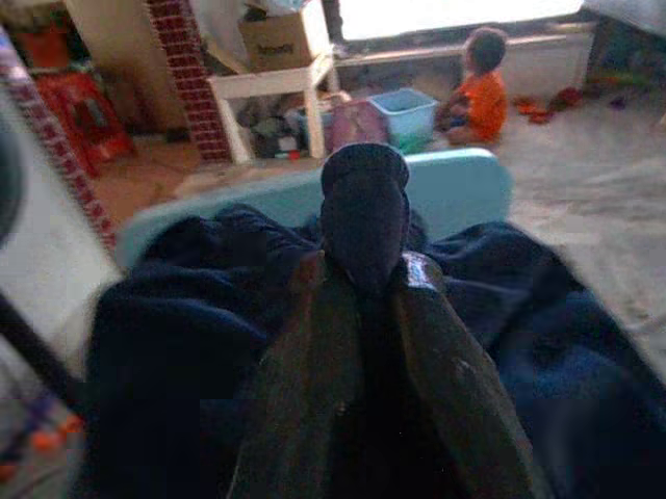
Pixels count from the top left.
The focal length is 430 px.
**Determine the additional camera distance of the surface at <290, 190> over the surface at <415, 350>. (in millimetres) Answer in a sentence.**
Along the optical axis, the surface at <290, 190> is offset behind the surface at <415, 350> by 317 mm.

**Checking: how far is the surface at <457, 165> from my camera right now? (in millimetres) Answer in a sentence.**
The surface at <457, 165> lies at roughly 382 mm from the camera.

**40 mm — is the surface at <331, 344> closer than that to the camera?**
no

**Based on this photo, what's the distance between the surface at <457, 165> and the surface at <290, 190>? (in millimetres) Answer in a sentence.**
The real-world distance between the surface at <457, 165> and the surface at <290, 190> is approximately 152 mm.

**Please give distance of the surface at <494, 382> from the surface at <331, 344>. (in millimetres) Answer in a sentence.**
From the surface at <494, 382> to the surface at <331, 344> it is 25 mm.

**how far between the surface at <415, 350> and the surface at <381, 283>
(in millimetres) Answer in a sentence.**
The Euclidean distance from the surface at <415, 350> to the surface at <381, 283> measures 18 mm.

